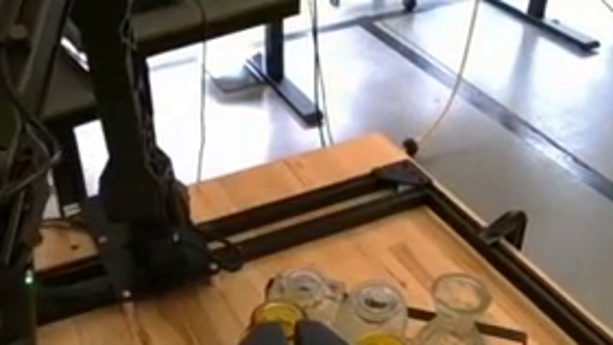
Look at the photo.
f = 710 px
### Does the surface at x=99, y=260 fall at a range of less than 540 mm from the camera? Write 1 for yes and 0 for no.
0

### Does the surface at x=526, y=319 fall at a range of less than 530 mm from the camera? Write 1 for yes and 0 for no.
0

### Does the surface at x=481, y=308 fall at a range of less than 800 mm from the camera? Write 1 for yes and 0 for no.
1

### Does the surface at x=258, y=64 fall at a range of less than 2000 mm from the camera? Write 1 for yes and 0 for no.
0

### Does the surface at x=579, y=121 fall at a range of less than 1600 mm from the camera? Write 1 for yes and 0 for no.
0

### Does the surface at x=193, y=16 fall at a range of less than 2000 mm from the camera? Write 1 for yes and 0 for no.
1

